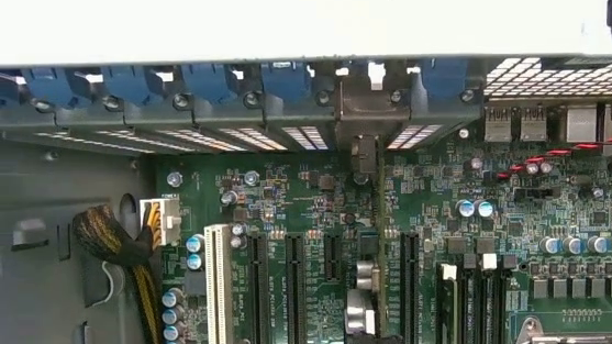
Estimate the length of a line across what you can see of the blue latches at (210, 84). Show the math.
True size ≈ 1.1 cm
Edges: (185, 84), (227, 84)
Size in the image = 227 - 185 = 42 px
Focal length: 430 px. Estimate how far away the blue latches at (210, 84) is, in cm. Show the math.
Depth = focal length × true size / size in the image = 430 × 1.1 / 42 = 11.3 cm
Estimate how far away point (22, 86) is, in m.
0.12
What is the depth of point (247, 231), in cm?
23.4
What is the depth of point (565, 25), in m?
0.08
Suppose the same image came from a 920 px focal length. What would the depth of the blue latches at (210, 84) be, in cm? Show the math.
Depth = focal length × true size / size in the image = 920 × 1.1 / 42 = 24.1 cm
